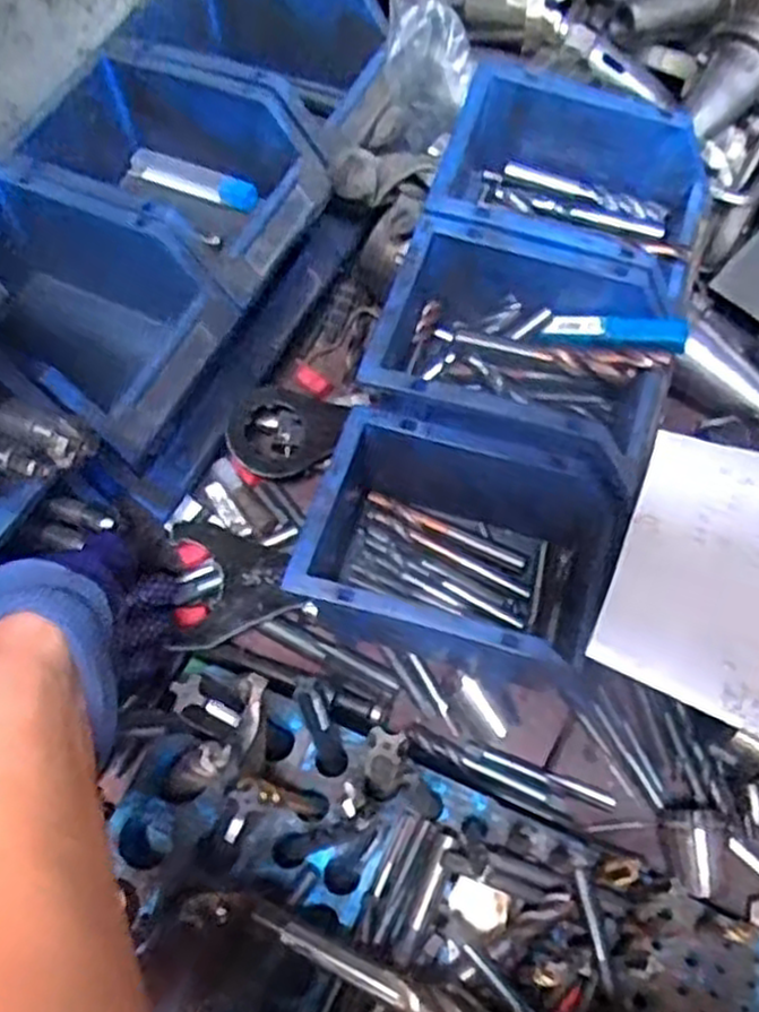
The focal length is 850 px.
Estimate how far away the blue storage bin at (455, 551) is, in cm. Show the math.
Edges: (309, 509), (606, 590)
Actual size: about 15.5 cm
Size in the image = sqrt((606 - 309)^2 + (590 - 509)^2) = 308 px
Distance from the camera = focal length * actual size / size in the image = 850 * 15.5 / 308 = 42.8 cm
